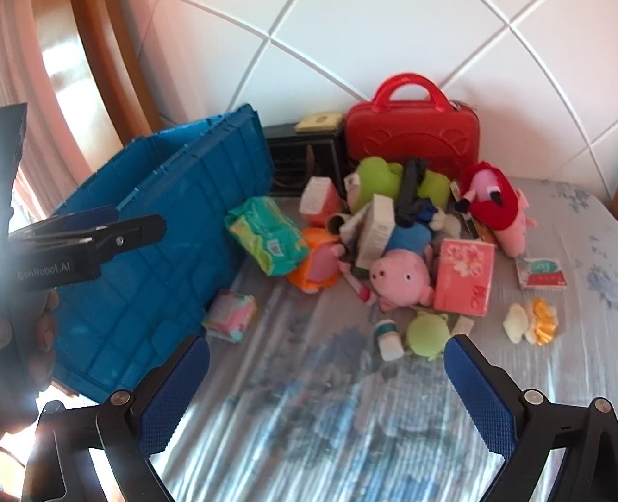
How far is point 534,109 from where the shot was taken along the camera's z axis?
19.56 inches

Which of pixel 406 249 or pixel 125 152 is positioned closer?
pixel 406 249

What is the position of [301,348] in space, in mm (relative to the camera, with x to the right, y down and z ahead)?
(-14, 164, 458)

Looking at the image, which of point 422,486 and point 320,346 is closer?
point 422,486

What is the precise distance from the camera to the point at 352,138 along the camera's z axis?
571 millimetres

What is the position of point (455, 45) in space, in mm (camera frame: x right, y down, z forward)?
(332, -486, 472)

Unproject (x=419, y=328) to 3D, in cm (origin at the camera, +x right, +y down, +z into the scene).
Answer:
(16.4, 11.6, 39.2)

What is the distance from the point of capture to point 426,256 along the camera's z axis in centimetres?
46.6

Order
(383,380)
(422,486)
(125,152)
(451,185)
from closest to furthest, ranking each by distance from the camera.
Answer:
(422,486) < (383,380) < (451,185) < (125,152)

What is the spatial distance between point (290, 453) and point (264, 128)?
0.765 m

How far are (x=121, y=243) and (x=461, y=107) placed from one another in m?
0.623

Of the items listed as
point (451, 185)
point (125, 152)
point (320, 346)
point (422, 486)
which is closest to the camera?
point (422, 486)

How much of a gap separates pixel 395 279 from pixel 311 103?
21.32 inches

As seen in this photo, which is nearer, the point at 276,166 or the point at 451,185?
the point at 451,185

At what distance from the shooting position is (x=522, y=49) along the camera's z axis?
1.321 feet

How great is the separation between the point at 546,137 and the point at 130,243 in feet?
2.949

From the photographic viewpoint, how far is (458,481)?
24.5 cm

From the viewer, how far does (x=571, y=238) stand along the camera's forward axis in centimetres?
45.2

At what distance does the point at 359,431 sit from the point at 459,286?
0.265 meters

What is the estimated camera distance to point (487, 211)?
1.391 ft

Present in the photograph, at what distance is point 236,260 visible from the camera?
55.6 cm

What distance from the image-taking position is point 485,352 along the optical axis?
1.202ft

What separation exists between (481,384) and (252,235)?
0.426m
